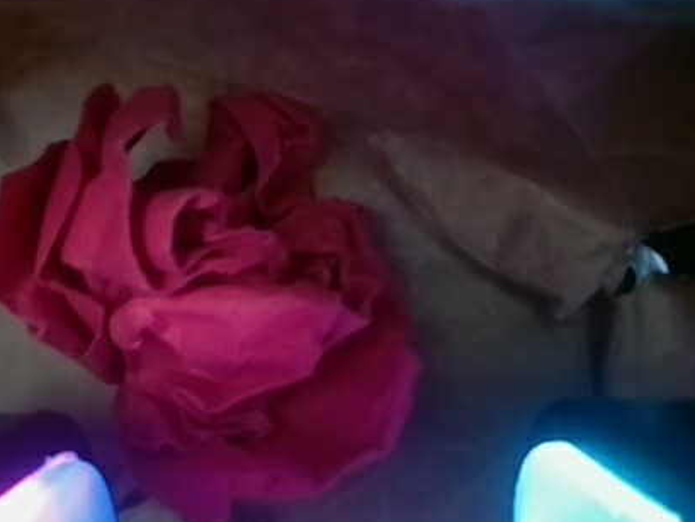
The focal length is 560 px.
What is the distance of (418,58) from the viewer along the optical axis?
81mm

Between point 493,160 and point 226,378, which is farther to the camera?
point 493,160

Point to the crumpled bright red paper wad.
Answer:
(214, 308)

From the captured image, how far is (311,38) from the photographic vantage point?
0.084 m

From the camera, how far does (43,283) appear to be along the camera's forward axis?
67mm

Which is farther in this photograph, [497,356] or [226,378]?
[497,356]

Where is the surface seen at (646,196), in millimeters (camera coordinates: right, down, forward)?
(43, -9, 82)

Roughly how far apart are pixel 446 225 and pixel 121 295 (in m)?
0.060

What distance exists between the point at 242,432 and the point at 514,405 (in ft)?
0.170

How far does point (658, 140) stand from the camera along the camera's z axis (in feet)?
0.241

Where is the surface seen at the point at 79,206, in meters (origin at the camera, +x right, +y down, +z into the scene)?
(-0.033, -0.007, 0.065)

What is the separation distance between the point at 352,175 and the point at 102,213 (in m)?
0.053

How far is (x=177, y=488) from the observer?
0.068m

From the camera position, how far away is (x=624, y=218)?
0.289 feet

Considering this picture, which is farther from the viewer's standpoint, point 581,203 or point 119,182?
point 581,203

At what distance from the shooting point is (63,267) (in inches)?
2.70

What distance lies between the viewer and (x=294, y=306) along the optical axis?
0.063 metres
